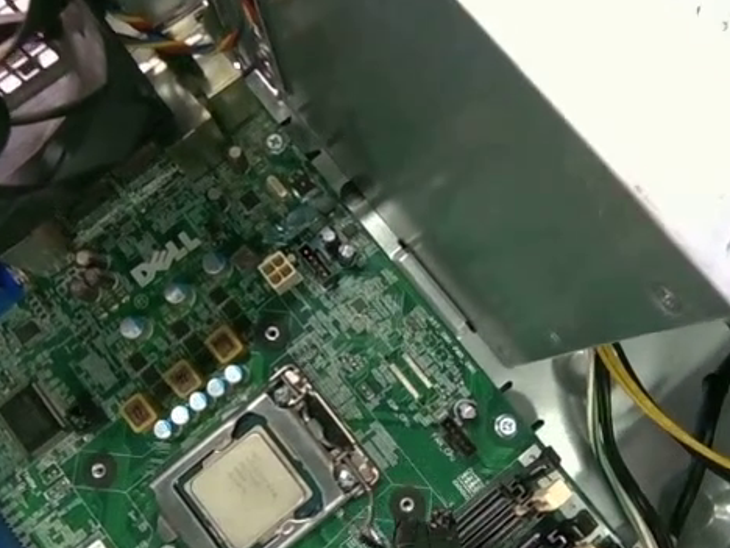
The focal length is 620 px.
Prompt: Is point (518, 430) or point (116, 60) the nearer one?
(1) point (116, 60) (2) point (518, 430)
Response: 1

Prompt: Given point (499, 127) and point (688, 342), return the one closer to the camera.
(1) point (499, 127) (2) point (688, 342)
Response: 1

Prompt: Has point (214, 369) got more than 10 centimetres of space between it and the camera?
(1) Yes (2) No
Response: 1

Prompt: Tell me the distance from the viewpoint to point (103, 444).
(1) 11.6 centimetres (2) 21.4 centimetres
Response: 2

